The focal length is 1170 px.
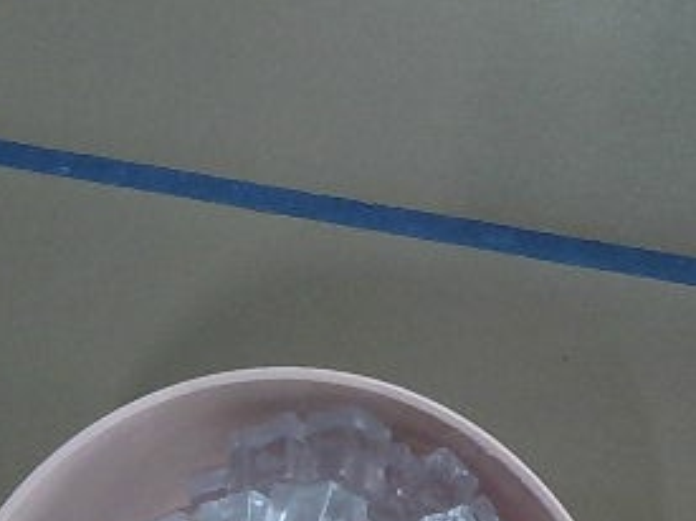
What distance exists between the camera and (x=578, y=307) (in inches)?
16.05

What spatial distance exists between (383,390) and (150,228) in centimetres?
16.2

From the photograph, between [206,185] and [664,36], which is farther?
[206,185]

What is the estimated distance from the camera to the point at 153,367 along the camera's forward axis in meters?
0.44

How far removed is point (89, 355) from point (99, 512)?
3.53 inches

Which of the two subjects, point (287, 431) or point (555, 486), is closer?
point (287, 431)

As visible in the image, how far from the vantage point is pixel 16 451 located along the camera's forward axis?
1.483 ft

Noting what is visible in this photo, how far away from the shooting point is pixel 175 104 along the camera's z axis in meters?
0.46

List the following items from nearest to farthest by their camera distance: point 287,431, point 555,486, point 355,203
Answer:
point 287,431
point 555,486
point 355,203

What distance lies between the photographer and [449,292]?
420 mm

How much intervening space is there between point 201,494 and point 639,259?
6.66 inches

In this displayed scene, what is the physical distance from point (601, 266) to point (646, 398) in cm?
4.9

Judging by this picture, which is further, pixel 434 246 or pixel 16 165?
pixel 16 165

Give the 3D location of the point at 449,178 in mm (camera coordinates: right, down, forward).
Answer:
(37, -30, 427)

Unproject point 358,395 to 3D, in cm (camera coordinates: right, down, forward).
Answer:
(0.3, 3.8, 33.3)

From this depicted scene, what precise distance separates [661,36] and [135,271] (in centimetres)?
21.3

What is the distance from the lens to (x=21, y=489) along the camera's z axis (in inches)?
13.49

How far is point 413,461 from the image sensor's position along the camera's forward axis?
362 millimetres

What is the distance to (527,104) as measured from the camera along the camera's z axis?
42.4 centimetres

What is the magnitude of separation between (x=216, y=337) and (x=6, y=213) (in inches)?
3.83

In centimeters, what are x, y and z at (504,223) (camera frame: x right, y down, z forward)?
(5.6, -1.3, 41.9)

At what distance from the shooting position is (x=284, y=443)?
0.36 meters

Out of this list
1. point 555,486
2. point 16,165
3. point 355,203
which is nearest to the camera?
point 555,486
